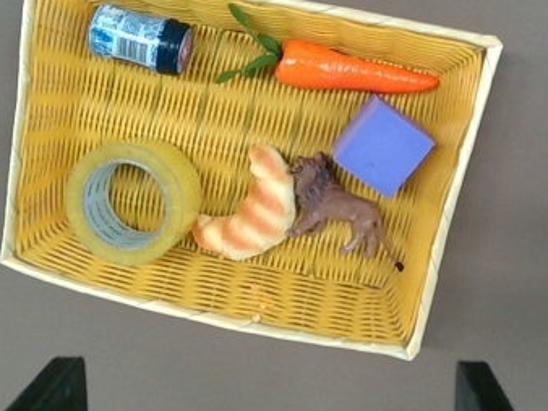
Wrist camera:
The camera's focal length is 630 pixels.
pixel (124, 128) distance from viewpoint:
23.9in
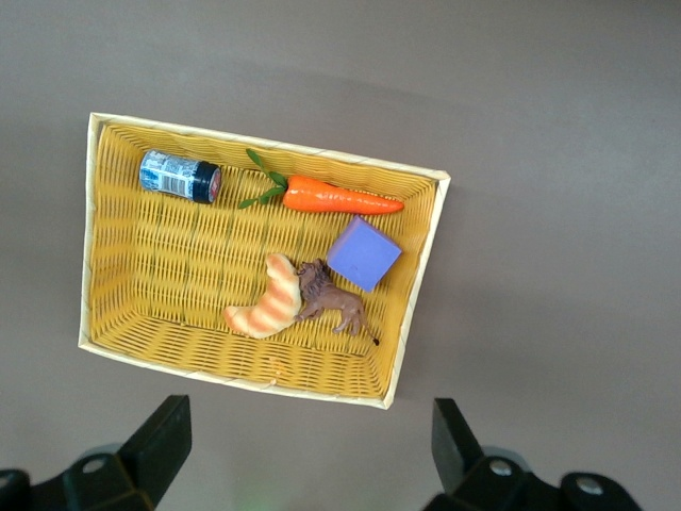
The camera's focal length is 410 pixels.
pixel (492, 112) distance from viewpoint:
19.5in
